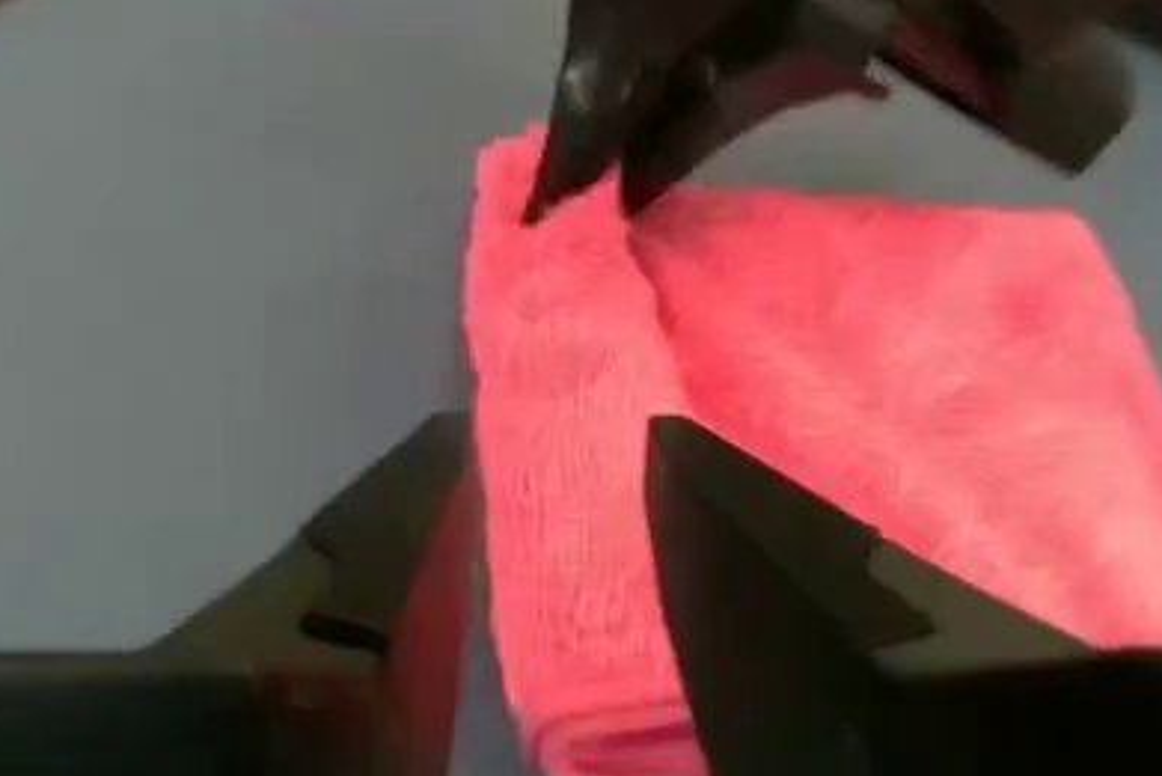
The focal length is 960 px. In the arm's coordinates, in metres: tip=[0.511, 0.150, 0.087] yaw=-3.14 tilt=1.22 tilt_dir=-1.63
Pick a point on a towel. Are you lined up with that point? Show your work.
Towel: pixel (901, 343)
Where the gripper would land if lowered vertically: (431, 749)
Error right in the image ≈ 0.113 m
Error up in the image ≈ 0.102 m
Image right, in the arm's axes = (cos(yaw), sin(yaw)) = (cos(-3.14), sin(-3.14)) = (-1.000, -0.002)
Image up, in the arm's axes = (-sin(yaw), cos(yaw)) = (0.002, -1.000)
Move = error right · image right + error up · image up = 0.113 · (-1.000, -0.002) + 0.102 · (0.002, -1.000) = (-0.113, -0.102) m
New position = tip + move = (0.511, 0.150) + (-0.113, -0.102) = (0.398, 0.048) m
Length of the move = √((-0.113)² + (-0.102)²) = 0.152 m
Lined up (within 0.02 m)? 0.152 ≥ 0.02, so no
